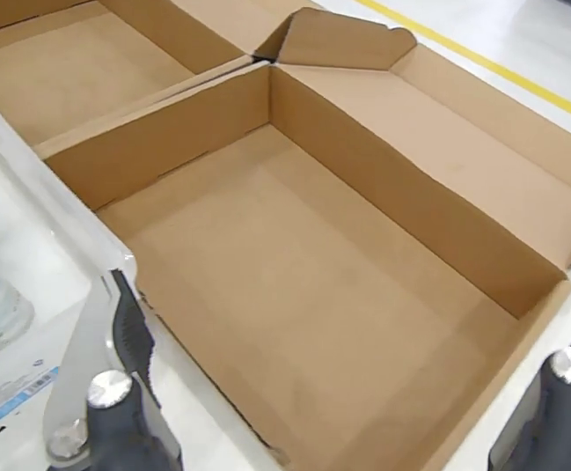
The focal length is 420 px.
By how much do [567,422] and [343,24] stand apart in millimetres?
455

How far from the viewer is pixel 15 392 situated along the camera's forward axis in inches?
9.46

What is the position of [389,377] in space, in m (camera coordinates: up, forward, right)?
(-0.102, 0.293, 0.072)

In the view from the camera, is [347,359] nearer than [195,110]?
Yes

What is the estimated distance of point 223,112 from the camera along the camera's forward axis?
1.327 feet

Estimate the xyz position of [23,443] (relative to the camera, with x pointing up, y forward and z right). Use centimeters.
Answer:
(-12.7, 27.6, -16.0)

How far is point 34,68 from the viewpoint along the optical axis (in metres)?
0.50

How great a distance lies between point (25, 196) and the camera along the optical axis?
0.39m

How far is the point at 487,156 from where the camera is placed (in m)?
0.40

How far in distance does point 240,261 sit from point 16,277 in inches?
6.49

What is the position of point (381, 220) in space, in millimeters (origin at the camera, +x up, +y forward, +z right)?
(14, 378, 85)

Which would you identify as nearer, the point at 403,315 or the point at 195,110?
the point at 403,315

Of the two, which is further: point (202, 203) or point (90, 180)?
point (202, 203)

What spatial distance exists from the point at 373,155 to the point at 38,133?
0.32 meters

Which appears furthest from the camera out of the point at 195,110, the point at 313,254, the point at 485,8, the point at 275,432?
the point at 485,8

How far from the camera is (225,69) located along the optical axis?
396 mm

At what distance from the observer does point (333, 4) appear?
197.2cm

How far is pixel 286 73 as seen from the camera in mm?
397

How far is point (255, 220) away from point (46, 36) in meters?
0.37

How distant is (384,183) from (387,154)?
0.03 metres

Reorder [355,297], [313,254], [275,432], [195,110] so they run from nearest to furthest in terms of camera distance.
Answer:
[275,432], [355,297], [313,254], [195,110]

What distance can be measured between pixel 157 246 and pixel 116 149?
8.2cm

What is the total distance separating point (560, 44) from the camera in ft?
6.33
